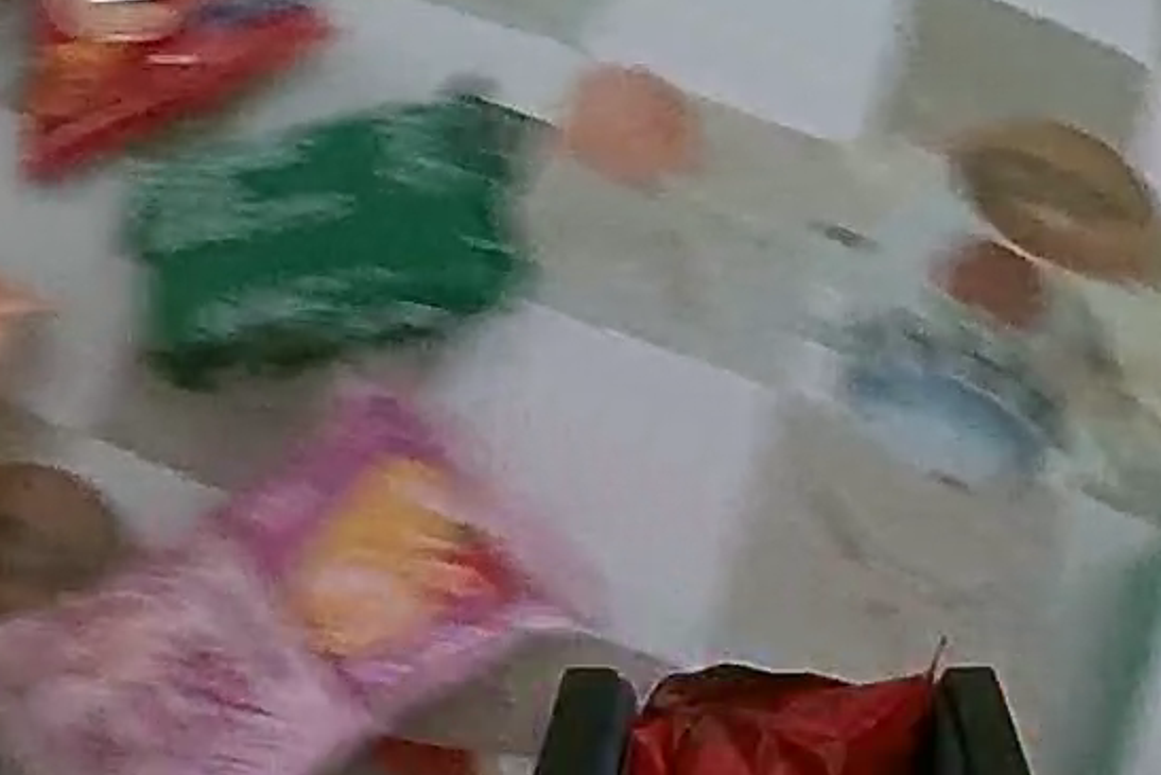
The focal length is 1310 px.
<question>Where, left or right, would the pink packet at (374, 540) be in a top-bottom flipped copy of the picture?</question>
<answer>left</answer>
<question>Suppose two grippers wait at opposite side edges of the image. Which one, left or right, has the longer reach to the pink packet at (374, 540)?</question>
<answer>right</answer>
